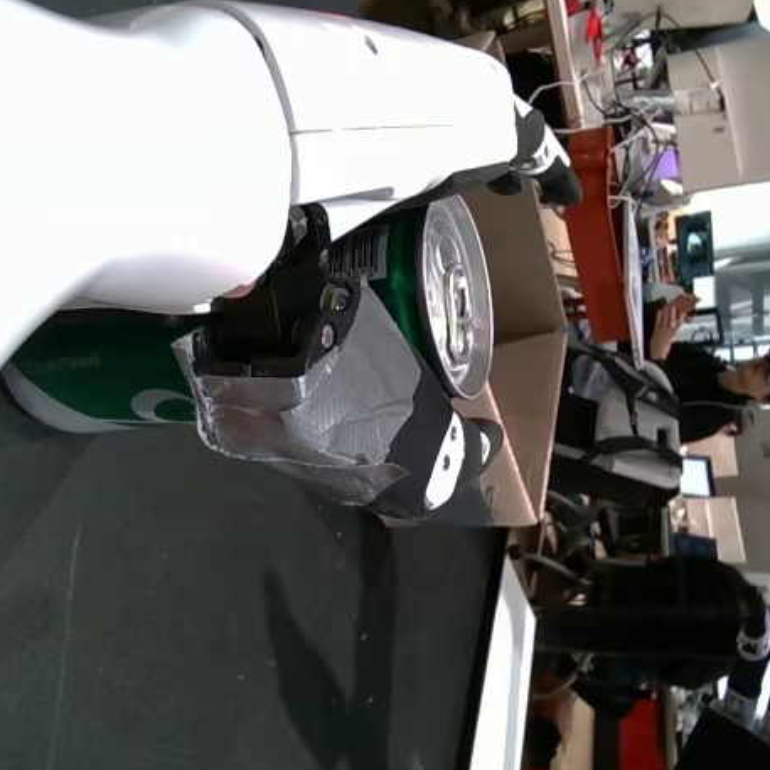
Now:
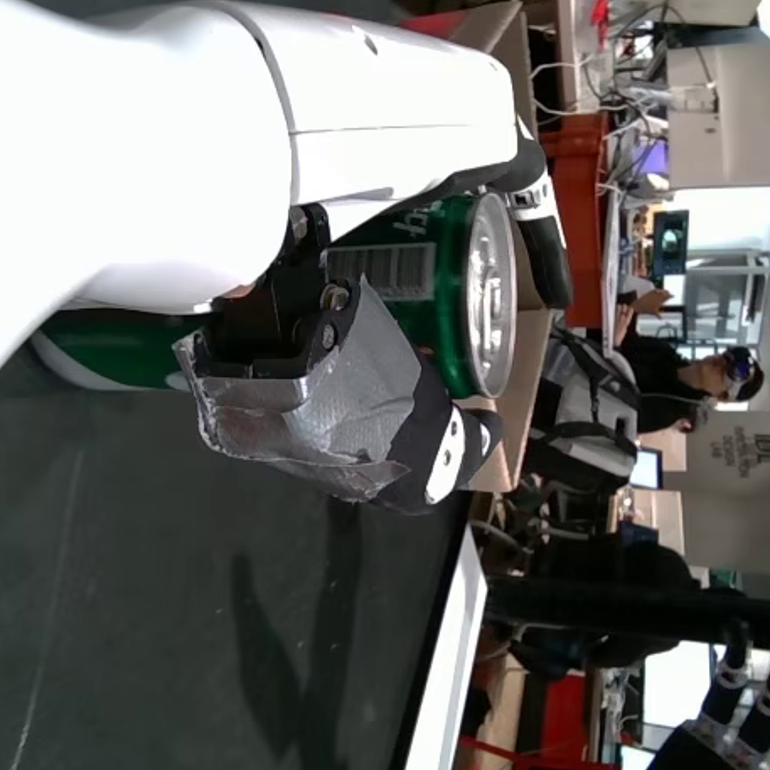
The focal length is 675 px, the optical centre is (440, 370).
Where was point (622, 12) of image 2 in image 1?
[616, 25]
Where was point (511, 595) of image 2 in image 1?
[559, 624]
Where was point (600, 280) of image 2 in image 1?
[623, 291]
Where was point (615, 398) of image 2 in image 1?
[654, 408]
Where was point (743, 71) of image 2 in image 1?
[747, 67]
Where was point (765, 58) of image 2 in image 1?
[768, 51]
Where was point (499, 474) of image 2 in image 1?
[521, 506]
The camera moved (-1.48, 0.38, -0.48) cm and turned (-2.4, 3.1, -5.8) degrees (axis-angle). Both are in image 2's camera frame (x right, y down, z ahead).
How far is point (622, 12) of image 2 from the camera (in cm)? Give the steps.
Same point in image 1: (616, 25)
Lens distortion: small
Without the rotation = (616, 25) rotated by (2.4, -3.1, 5.8) degrees = (616, 12)
Shift in x = 616 - 622 = -6 px, too small to triangulate
Depth ≈ 162.4 cm
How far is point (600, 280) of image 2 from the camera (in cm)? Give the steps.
Same point in image 1: (623, 291)
Lens distortion: small
Without the rotation = (623, 291) rotated by (2.4, -3.1, 5.8) degrees = (594, 280)
Shift in x = 594 - 600 = -6 px, too small to triangulate
Depth ≈ 139.5 cm
